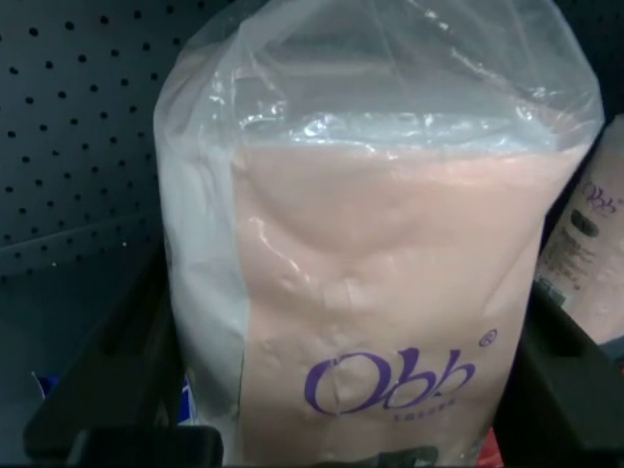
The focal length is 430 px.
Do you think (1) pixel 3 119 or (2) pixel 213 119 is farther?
(1) pixel 3 119

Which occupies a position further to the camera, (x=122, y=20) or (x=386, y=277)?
(x=122, y=20)

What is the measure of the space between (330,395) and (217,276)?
31mm

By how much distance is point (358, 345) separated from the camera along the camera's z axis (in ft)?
0.252

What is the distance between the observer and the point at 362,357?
0.256 ft

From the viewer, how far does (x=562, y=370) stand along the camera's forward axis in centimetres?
8.3

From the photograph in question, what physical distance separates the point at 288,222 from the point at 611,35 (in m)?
0.650

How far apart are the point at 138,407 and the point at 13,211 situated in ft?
1.382

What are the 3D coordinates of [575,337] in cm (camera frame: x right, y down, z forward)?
(5.4, 2.1, 9.0)

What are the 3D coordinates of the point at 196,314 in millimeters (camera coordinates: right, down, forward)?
(-22, 15, 82)

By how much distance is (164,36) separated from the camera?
36.0 centimetres

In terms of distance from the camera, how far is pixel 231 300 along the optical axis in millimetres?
75

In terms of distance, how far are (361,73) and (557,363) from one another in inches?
2.56

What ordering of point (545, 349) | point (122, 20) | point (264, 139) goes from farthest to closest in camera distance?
point (122, 20)
point (545, 349)
point (264, 139)

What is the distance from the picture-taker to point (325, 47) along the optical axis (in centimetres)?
7.6

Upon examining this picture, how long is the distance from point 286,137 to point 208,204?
0.017 m

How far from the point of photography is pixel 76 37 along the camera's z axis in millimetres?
336

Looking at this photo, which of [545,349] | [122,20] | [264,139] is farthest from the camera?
[122,20]

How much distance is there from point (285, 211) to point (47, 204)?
0.428 meters

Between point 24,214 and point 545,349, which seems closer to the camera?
point 545,349

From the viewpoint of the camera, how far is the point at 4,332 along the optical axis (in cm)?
39.7

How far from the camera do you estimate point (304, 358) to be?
78 millimetres

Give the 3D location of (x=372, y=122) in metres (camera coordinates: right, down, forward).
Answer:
(0.009, -0.017, 0.067)
